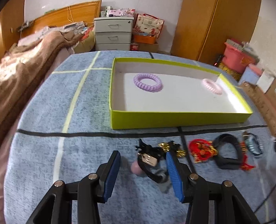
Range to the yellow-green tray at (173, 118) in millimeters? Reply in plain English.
Around 143 millimeters.
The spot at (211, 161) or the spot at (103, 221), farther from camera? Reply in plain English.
That's the spot at (211, 161).
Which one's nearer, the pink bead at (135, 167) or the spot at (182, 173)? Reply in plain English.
The spot at (182, 173), it seems.
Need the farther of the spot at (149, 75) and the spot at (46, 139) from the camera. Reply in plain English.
Probably the spot at (149, 75).
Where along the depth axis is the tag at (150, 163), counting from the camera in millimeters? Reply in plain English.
Its depth is about 112 millimeters.
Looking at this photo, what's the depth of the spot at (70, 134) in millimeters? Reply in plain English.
The spot at (70, 134) sits about 133 millimeters away.
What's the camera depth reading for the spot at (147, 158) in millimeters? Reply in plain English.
About 116 millimeters.
